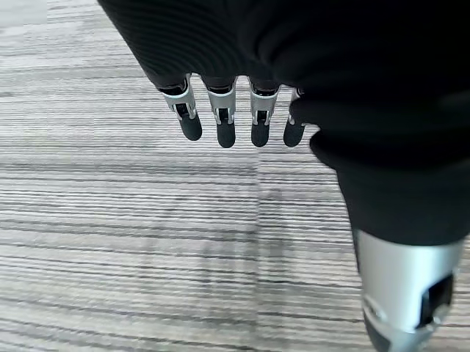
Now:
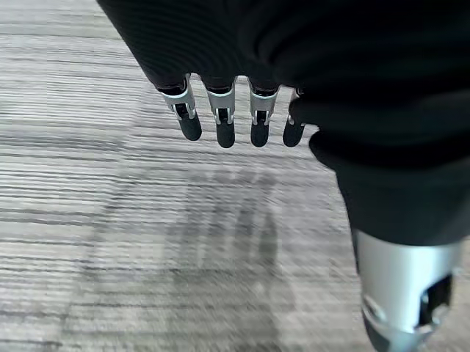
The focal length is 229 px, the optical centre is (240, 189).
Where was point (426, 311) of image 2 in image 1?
on the gripper
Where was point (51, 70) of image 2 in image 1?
hidden
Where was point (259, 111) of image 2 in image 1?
on the gripper
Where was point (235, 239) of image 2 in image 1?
hidden
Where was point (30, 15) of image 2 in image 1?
hidden
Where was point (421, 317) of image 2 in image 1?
on the gripper
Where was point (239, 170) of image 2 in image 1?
hidden
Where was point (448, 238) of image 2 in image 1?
on the gripper
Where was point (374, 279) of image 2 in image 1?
on the gripper
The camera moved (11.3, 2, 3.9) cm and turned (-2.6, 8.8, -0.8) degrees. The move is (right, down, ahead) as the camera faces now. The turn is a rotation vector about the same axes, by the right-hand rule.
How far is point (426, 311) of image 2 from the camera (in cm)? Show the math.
Same point in image 1: it moves with the camera, so can't triangulate
Depth ~ 6.5 cm
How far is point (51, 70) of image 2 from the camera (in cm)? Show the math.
Same point in image 1: hidden, so can't triangulate
Depth ~ 32.2 cm
